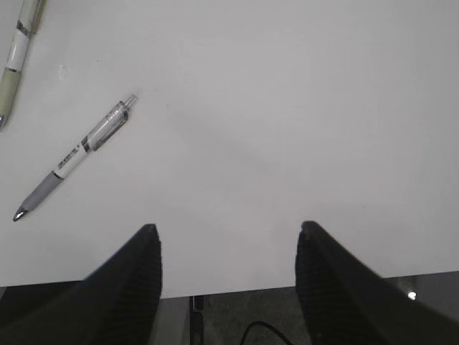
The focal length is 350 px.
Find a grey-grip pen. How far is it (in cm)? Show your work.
Location: (75, 157)
Edge pixels: (13, 220), (136, 97)
Apparent span = √((136 − 13)² + (220 − 97)²) = 174 px
Actual span ≈ 15.1 cm
Depth = focal length × actual span ÷ apparent span = 350 × 15.1 ÷ 174 = 30.4 cm
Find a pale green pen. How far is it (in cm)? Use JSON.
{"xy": [18, 50], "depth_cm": 29.8}
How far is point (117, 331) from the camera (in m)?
0.077
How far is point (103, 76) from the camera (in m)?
0.315
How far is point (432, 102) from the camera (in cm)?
34.6
